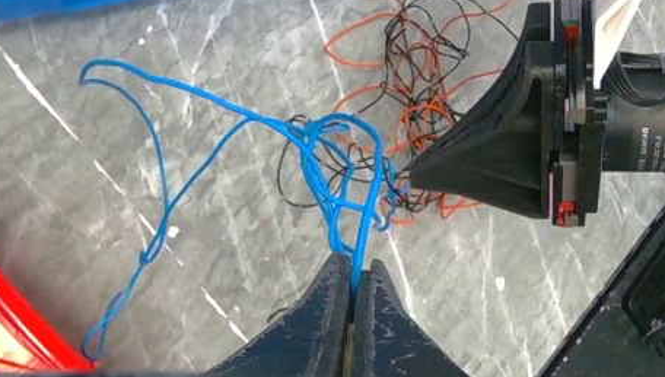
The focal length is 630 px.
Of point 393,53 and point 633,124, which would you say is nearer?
point 633,124

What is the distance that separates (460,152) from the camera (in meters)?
0.330

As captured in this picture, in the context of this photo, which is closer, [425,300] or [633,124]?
[633,124]

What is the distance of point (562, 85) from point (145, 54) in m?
0.262

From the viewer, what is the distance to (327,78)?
1.488 feet

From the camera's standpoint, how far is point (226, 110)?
0.421 metres

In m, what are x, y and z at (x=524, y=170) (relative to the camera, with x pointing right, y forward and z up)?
(0.099, 0.318, 0.009)

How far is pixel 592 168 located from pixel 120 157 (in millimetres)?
270

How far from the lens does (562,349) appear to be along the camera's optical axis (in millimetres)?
494

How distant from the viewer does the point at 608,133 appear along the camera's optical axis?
0.275 metres

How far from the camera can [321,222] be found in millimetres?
431

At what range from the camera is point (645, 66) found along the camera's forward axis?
0.274 meters

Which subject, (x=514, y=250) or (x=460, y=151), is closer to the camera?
(x=460, y=151)

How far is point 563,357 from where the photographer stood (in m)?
0.485

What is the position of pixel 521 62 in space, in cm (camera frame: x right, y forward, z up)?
(9.0, 29.3, 6.0)

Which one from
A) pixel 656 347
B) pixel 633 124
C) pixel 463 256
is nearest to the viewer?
pixel 633 124

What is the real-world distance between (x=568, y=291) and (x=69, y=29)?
0.408 meters

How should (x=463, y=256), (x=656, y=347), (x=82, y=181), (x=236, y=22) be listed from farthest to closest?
(x=656, y=347)
(x=463, y=256)
(x=236, y=22)
(x=82, y=181)

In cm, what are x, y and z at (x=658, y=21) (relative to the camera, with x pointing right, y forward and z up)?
(33.0, 61.0, 16.9)

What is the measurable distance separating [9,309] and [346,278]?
8.54 inches

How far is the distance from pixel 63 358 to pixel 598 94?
262mm

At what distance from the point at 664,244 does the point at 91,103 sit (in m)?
0.477

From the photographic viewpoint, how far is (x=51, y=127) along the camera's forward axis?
379 millimetres
